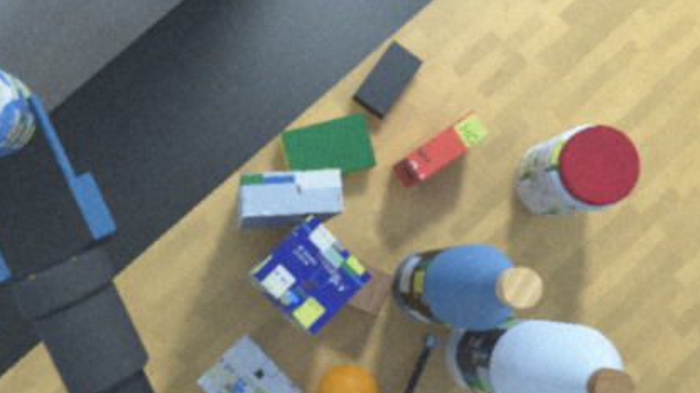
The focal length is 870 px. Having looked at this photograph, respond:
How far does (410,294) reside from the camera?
0.856m

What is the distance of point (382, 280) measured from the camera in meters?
0.897

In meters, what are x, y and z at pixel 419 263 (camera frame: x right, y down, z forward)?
(0.066, 0.066, 0.850)

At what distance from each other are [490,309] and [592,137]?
0.234 metres

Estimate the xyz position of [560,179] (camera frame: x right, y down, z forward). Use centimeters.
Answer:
(20.2, -1.6, 85.9)

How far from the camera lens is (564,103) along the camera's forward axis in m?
0.994

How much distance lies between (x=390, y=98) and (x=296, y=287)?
0.297 metres

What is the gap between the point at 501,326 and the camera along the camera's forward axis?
82.8 cm

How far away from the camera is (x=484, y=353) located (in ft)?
2.675

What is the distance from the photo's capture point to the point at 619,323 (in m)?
0.979

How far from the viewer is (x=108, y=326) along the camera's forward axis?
649 mm

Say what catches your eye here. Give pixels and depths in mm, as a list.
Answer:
- sponge [329, 145]: 919 mm
- box [248, 387]: 883 mm

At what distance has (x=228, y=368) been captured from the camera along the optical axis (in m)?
0.881
